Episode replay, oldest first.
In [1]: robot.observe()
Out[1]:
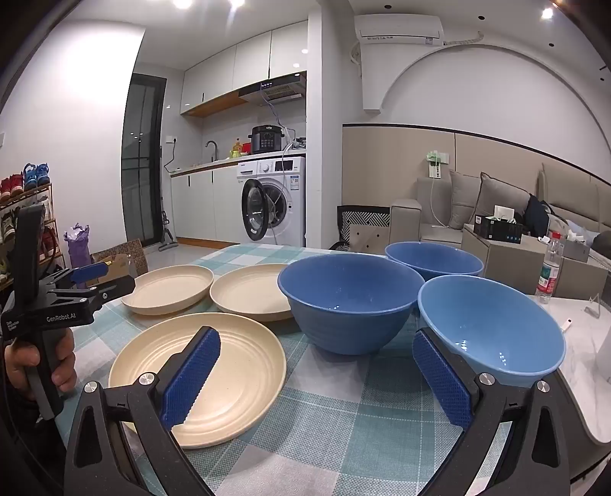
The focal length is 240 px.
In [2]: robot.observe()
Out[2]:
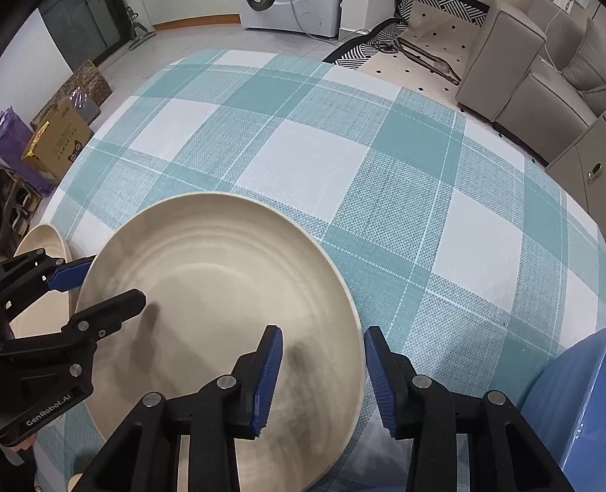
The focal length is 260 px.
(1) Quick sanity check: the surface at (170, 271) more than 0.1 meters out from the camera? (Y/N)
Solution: Y.
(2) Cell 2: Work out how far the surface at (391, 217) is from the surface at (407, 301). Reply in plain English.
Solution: Measured in 3D, the distance from the surface at (391, 217) to the surface at (407, 301) is 0.057 meters.
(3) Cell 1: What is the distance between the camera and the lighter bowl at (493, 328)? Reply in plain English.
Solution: The camera sees the lighter bowl at (493, 328) at a depth of 0.210 meters.
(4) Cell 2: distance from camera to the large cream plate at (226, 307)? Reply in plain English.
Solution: The large cream plate at (226, 307) appears at a camera distance of 0.148 meters.
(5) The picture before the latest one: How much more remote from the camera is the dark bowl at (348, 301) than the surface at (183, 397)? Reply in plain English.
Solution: The dark bowl at (348, 301) sits deeper in the scene than the surface at (183, 397), by 0.256 meters.
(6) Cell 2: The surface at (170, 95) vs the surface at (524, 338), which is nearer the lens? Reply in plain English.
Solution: The surface at (170, 95) and the surface at (524, 338) differ in depth, and the closer of them is the surface at (524, 338).
